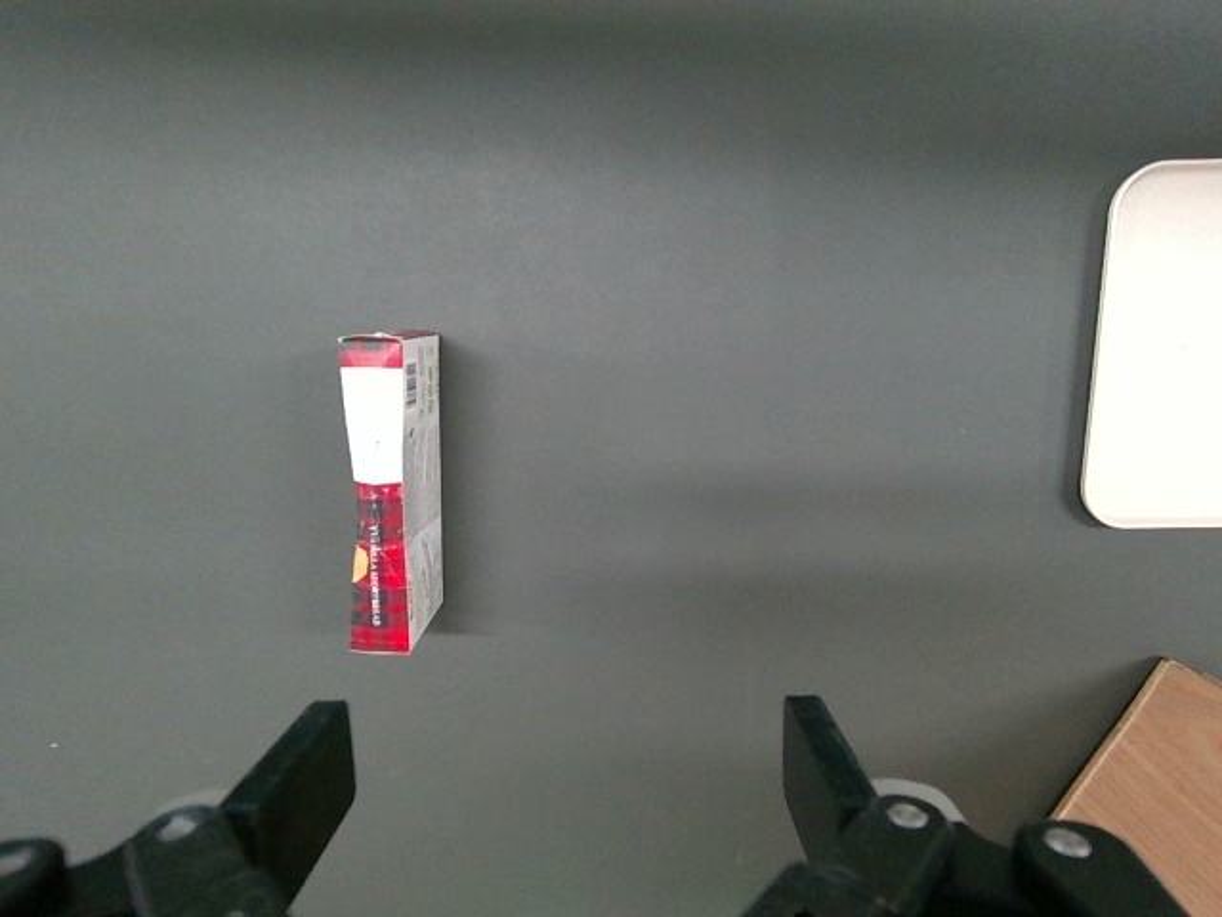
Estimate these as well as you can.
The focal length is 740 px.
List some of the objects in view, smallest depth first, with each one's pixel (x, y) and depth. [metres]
- red and white box: [390, 381], 0.432 m
- brown wooden block: [1156, 780], 0.542 m
- white plastic tray: [1154, 455], 0.549 m

